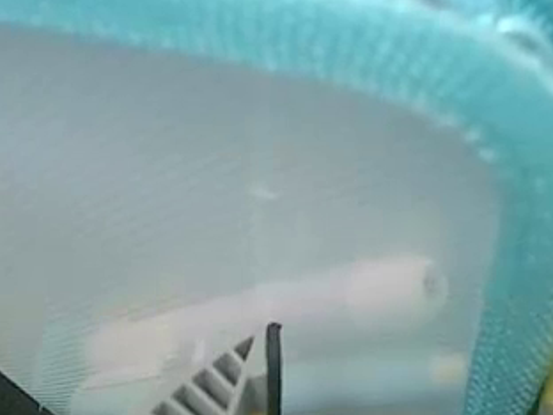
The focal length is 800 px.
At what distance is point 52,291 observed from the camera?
17.2 cm

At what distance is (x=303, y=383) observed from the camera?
0.158m

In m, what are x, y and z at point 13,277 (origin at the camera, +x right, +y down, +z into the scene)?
(-0.053, 0.014, 0.171)

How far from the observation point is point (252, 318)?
156mm

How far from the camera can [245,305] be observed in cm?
15.5

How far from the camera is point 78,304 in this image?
17.3 cm

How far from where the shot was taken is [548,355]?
4.48 inches

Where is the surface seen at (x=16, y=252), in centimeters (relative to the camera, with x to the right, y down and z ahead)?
(-5.0, 0.9, 16.4)

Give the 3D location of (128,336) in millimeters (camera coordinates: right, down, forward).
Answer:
(-32, 28, 177)

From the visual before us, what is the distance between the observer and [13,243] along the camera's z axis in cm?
16.2

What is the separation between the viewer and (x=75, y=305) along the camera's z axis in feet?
0.571

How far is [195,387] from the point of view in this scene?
0.394 ft
